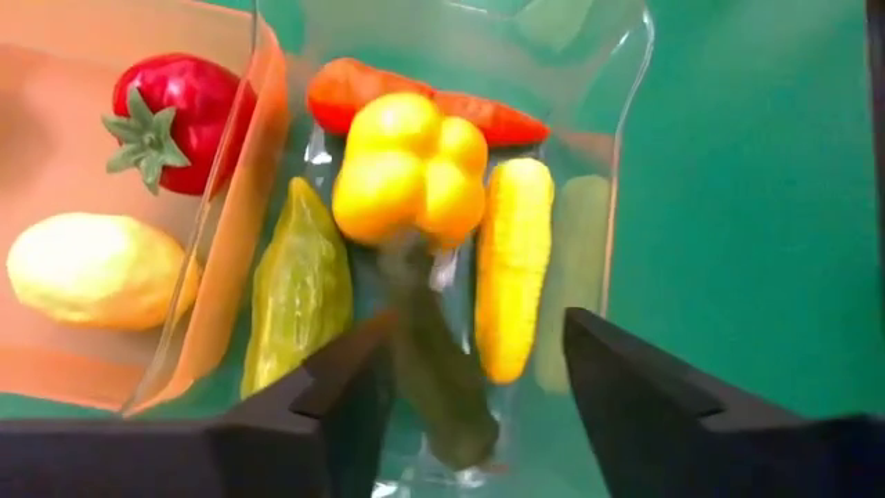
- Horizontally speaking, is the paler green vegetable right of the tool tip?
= No
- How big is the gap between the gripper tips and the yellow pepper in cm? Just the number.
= 9.7
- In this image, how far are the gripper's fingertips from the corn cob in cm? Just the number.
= 12.6
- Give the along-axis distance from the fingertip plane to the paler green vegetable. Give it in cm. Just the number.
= 8.8
